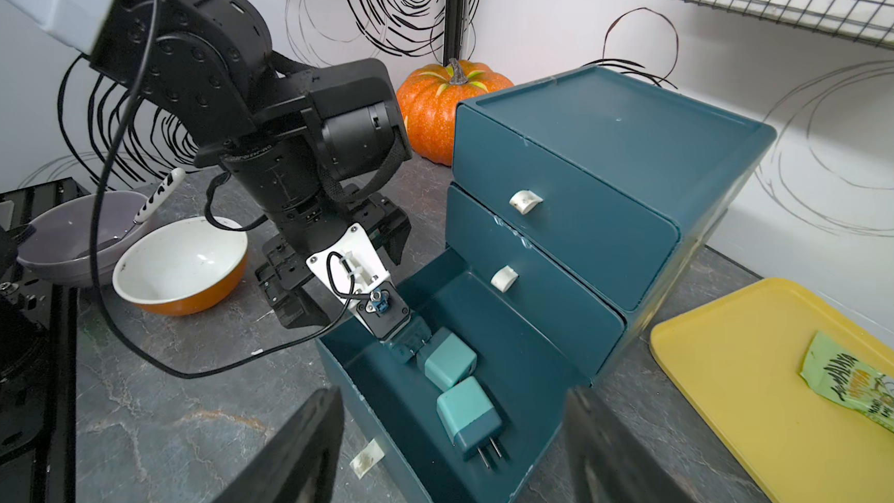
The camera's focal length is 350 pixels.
What is the depth gap between the gripper fingertips and the drawer at (595, 231), along the approach direction only? Give it in m. Roughly is fine.
=> 0.13 metres
Could you work out how far sideways the hand must move to line up with the drawer at (595, 231)? Give it in m. Roughly is fine.
=> 0.09 metres right
Moving forward 0.1 metres along where it's aimed, does the hand stay short of the teal plug at (447, 360)?
=> Yes
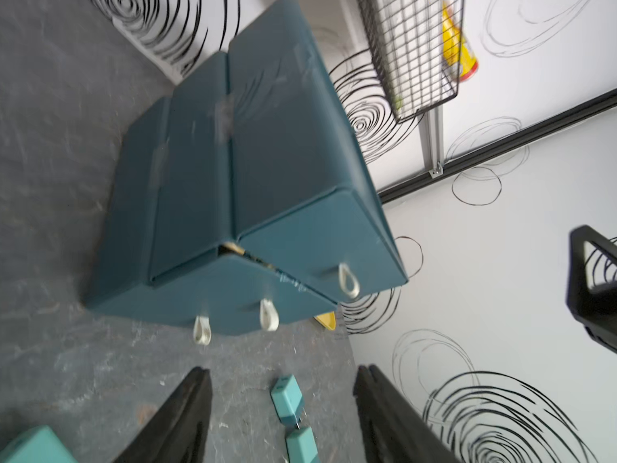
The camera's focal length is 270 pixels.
What is the depth gap between the gripper fingertips and the small teal cube-shaped plug at (287, 394), along the approach direction only? Give it in m. Roughly is fine.
=> 0.17 metres
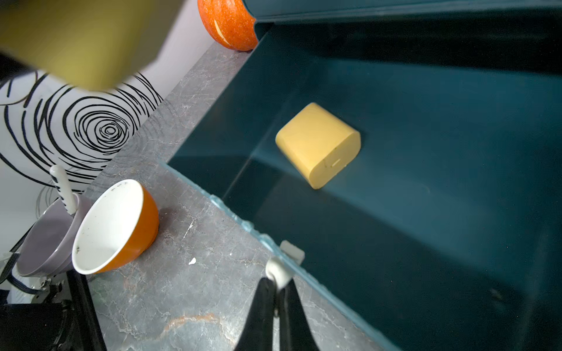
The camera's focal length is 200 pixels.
What is the depth gap between the gripper fingertips and the yellow box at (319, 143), along the approach direction only? Give it in m. Roughly is fine.
=> 0.06 metres
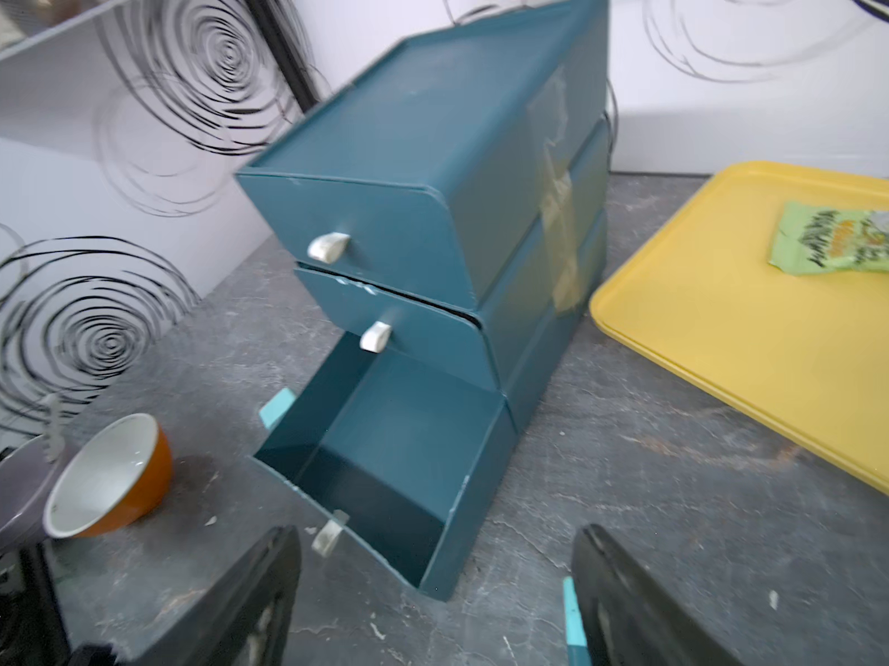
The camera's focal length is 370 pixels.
What is the depth gap between the gripper fingertips and the drawer at (410, 167), along the approach direction only? Give it in m. Roughly is fine.
=> 0.12 metres
